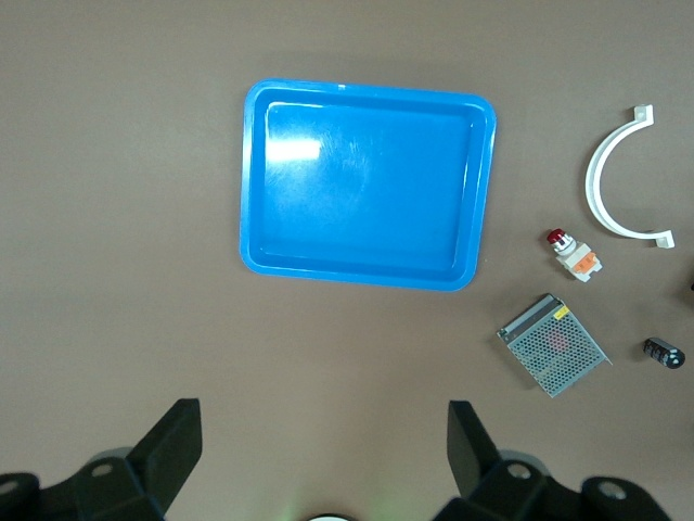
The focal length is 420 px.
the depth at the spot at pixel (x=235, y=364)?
65.6 cm

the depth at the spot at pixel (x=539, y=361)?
60.3 cm

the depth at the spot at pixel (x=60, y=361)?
66.5 cm

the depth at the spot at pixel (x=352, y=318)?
63.6 cm

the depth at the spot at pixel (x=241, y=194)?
58.3 cm

